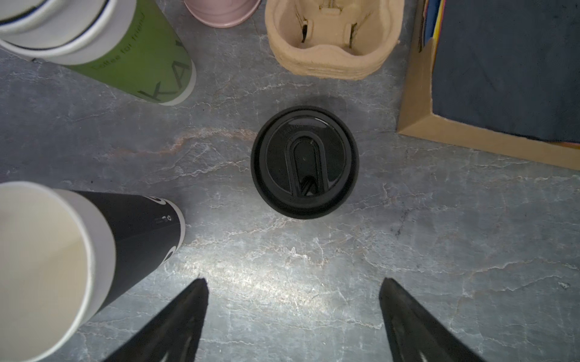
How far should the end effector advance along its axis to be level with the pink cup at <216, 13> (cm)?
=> 18.7 centimeters
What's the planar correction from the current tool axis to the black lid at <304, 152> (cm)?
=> Right by 0.9 centimeters, up by 3.2 centimeters
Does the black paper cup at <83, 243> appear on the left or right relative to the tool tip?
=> Left
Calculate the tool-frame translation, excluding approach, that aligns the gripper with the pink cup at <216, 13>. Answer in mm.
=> Left by 78 millimeters, up by 134 millimeters
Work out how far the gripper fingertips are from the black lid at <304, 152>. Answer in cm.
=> 9.4 centimeters
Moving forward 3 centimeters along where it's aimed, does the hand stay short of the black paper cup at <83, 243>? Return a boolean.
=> False
